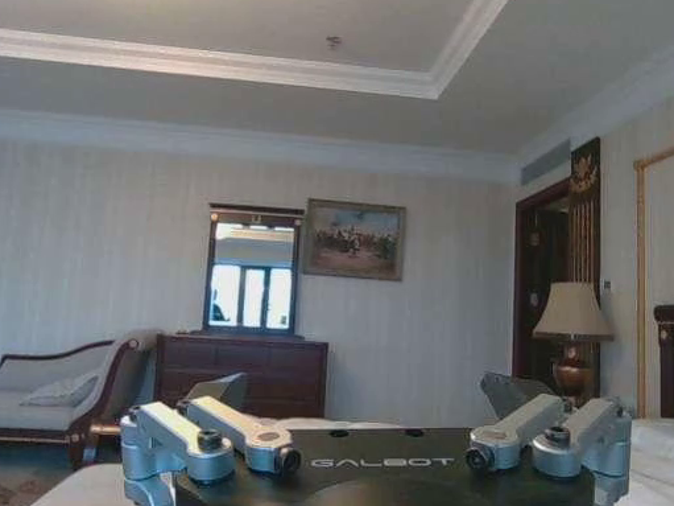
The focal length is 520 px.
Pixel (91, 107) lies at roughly 3843 millimeters from the camera.
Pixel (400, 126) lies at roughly 3870 millimeters from the camera.
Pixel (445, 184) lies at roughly 4311 millimeters from the camera.
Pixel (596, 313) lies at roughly 2839 millimeters from the camera.
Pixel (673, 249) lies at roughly 2525 millimeters from the camera.
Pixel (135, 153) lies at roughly 4057 millimeters from the camera.
